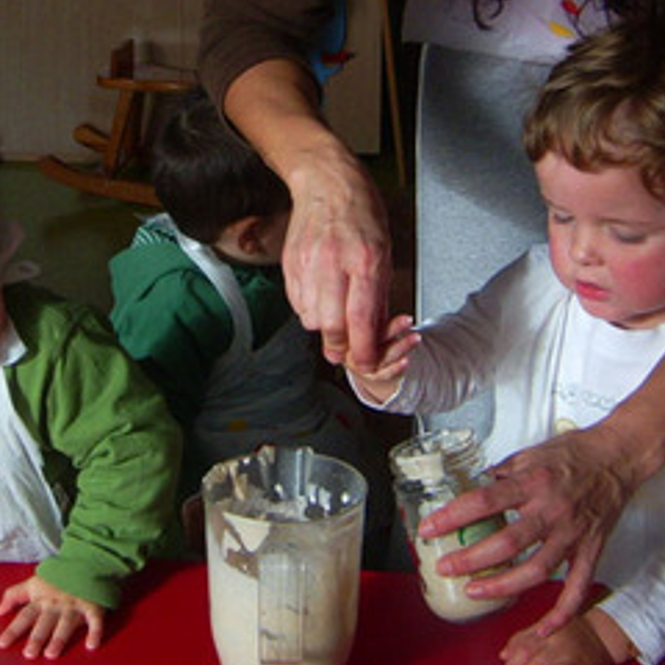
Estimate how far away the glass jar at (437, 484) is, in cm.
109.2
